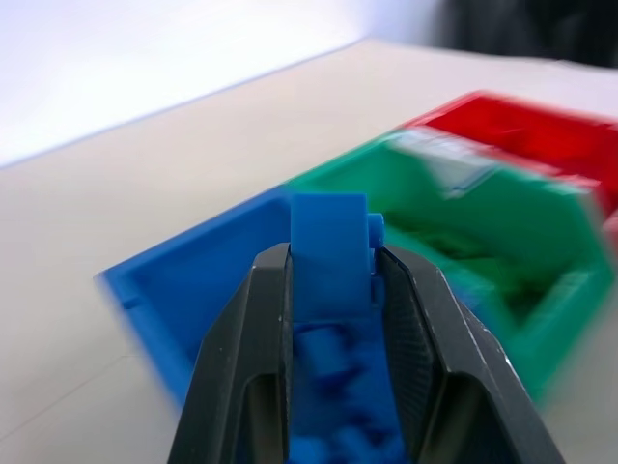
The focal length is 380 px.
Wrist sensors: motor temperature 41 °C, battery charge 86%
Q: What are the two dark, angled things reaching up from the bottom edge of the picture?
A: They are the fingers of a gripper.
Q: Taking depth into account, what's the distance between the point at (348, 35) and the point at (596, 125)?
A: 57.8 cm
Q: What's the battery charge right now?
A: It's 86%.
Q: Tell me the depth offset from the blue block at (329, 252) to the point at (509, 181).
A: 15.4 cm
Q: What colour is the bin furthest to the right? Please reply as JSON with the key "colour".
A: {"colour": "red"}
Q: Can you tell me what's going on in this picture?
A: A gripper is holding a small block above a row of colourful open bins on a pale surface.
